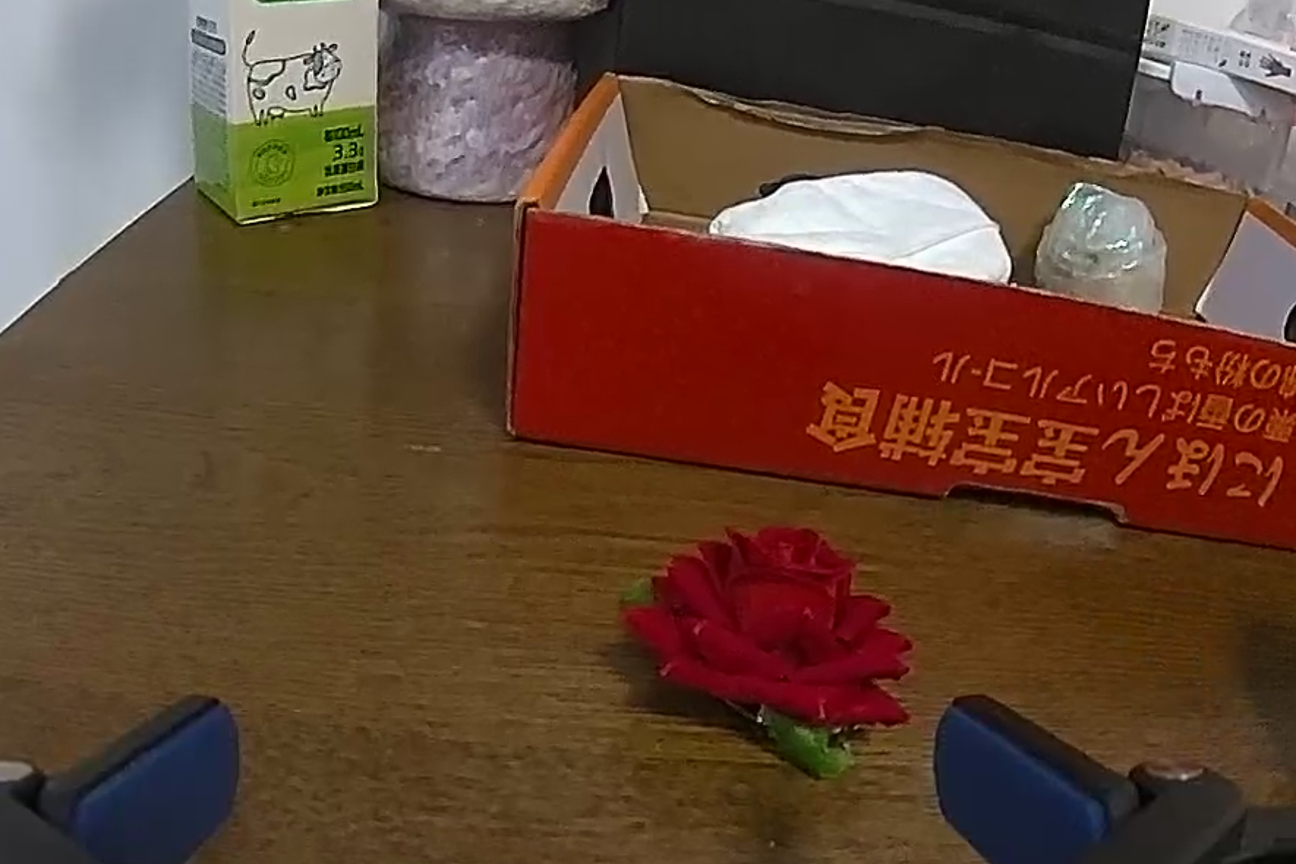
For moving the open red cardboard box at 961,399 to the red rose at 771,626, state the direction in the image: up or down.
down

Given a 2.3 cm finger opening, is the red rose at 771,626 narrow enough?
nope

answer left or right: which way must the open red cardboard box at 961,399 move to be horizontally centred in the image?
left

